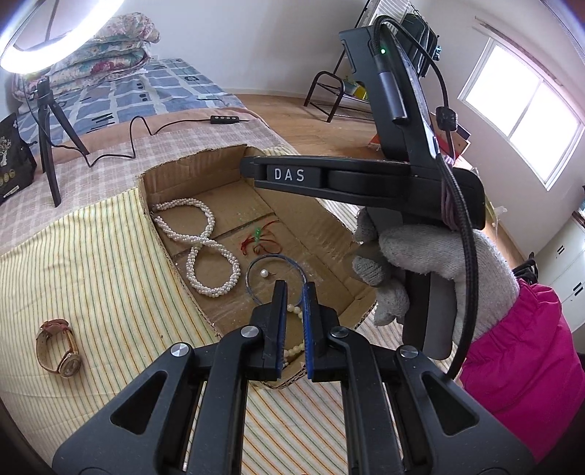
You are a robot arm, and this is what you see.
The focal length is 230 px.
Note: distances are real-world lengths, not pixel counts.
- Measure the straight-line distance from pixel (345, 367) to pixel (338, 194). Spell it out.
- Seven centimetres.
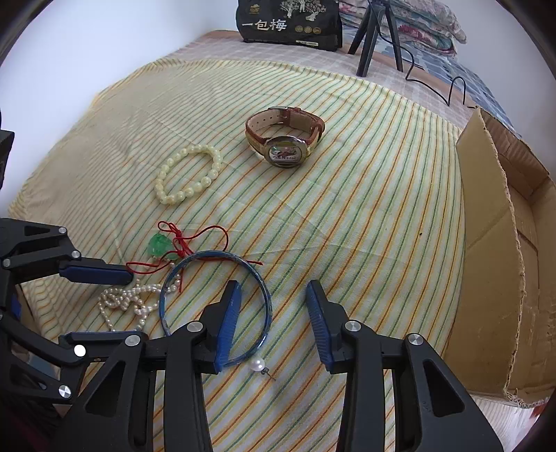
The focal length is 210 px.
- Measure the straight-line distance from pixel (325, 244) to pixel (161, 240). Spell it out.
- Eleven centimetres.
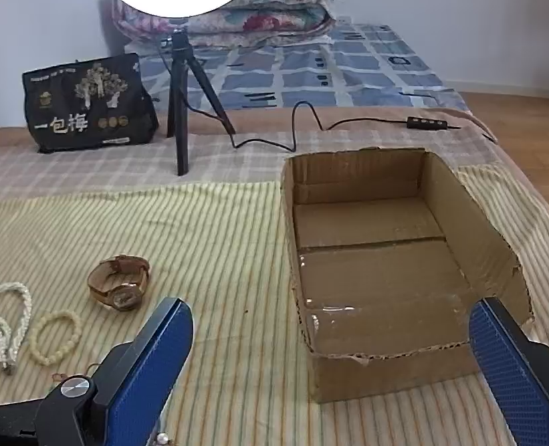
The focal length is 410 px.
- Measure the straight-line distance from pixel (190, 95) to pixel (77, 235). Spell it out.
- Fifty centimetres.
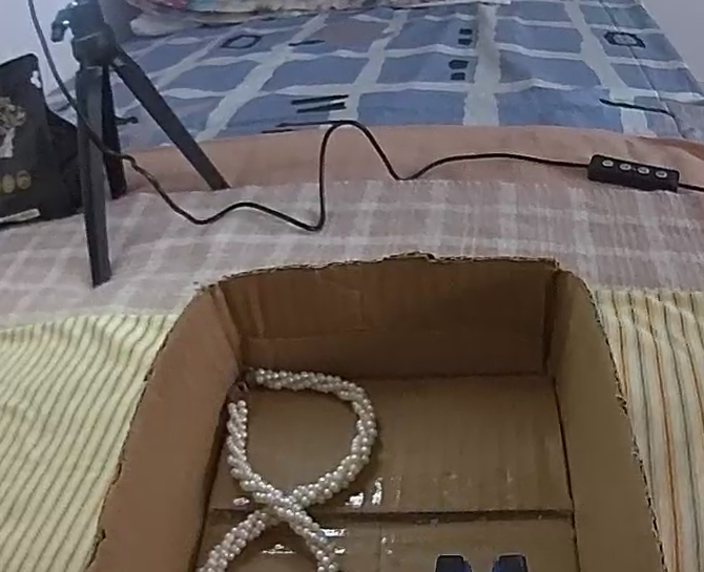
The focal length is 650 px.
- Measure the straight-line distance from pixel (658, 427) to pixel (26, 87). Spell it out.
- Fifty-two centimetres.
